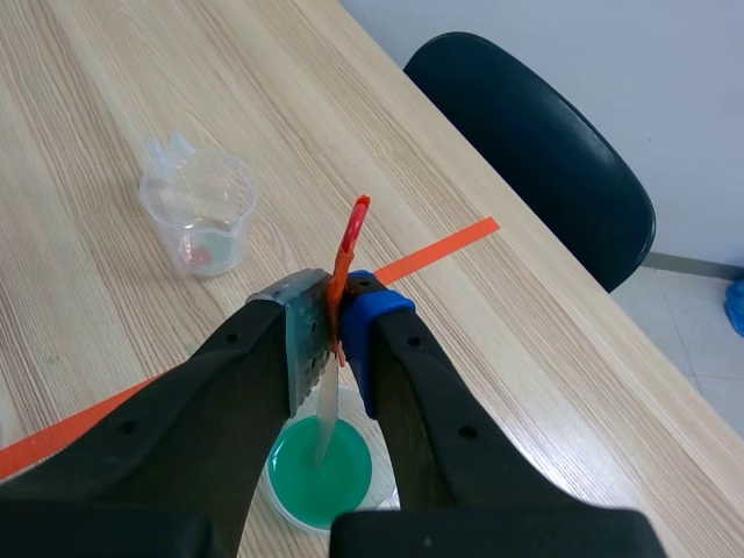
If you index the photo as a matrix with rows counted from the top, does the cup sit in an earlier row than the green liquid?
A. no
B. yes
B
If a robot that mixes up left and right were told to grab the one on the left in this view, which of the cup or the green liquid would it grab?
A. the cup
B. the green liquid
B
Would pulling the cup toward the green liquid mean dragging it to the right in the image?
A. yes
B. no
A
